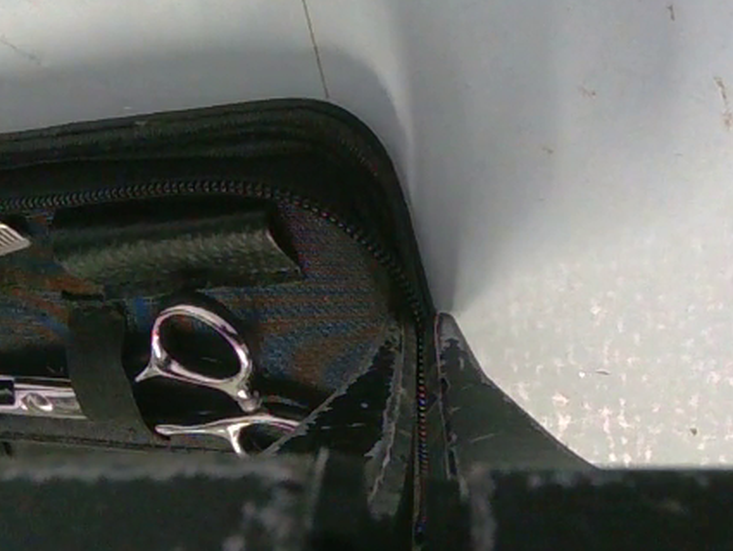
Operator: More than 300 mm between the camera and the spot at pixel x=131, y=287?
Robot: no
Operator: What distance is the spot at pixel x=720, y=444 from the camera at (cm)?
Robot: Its depth is about 14.6 cm.
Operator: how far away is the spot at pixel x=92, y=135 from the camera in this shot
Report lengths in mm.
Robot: I'd estimate 153 mm.
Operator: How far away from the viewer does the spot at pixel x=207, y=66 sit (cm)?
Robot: The camera is 14.0 cm from the spot at pixel x=207, y=66.
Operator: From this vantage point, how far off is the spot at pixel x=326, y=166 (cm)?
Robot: Maybe 13.4 cm.
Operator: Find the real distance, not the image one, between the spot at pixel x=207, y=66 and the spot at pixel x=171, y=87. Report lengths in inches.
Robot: I get 0.4 in.
